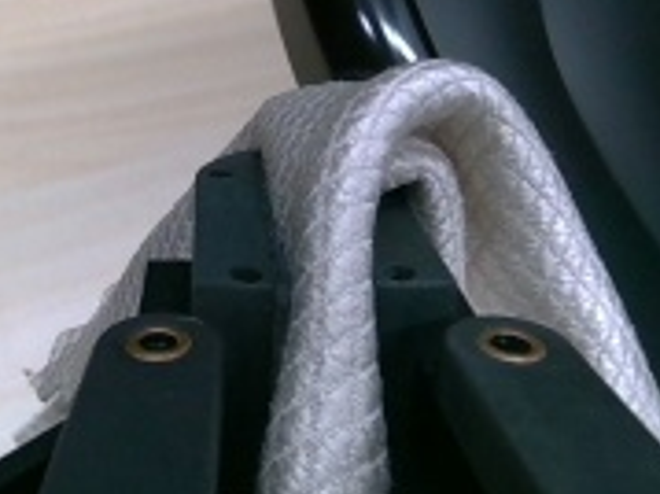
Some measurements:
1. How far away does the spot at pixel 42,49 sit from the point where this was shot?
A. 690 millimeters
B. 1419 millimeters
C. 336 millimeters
C
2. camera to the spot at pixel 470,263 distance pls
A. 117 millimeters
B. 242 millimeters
A
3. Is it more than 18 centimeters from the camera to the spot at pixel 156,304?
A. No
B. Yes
A
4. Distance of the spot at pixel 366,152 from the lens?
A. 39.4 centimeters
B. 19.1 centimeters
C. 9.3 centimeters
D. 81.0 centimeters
C
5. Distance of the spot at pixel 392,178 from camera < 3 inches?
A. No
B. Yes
A
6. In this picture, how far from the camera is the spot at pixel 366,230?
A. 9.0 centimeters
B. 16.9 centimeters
A
